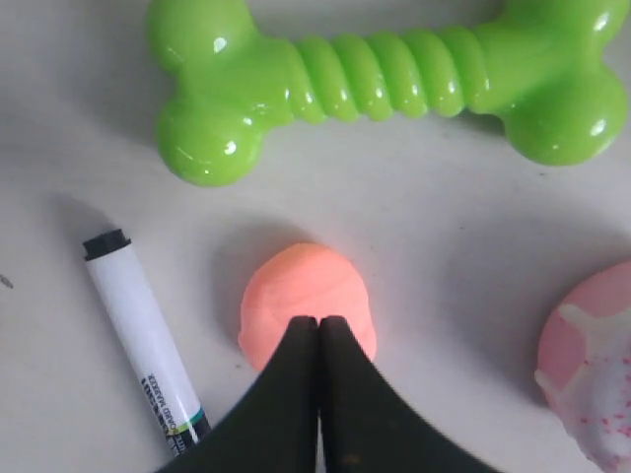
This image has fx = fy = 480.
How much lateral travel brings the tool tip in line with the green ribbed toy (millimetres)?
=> 56 mm to the right
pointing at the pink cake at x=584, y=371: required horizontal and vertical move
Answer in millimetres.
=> 75 mm to the right, then 16 mm down
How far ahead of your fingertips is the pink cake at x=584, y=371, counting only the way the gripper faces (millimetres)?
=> 13 mm
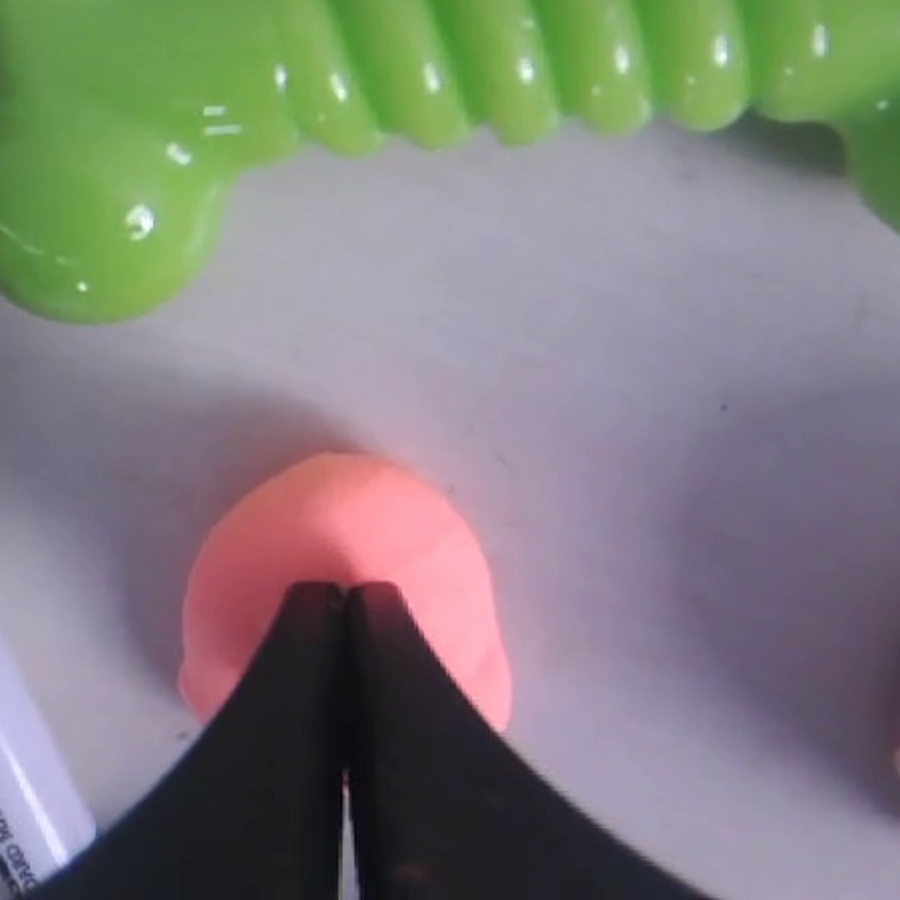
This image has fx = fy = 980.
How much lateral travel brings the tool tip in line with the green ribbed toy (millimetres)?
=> 19 mm to the left
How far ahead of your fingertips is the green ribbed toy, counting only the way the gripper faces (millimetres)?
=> 7 mm
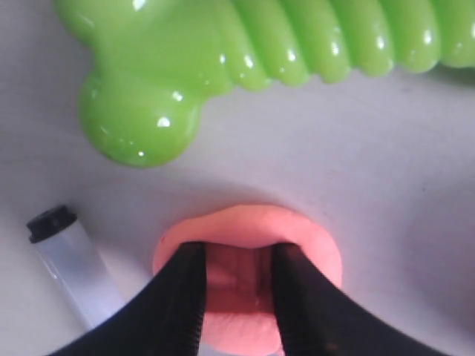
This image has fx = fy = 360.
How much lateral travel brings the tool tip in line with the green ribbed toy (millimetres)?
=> 17 mm to the left
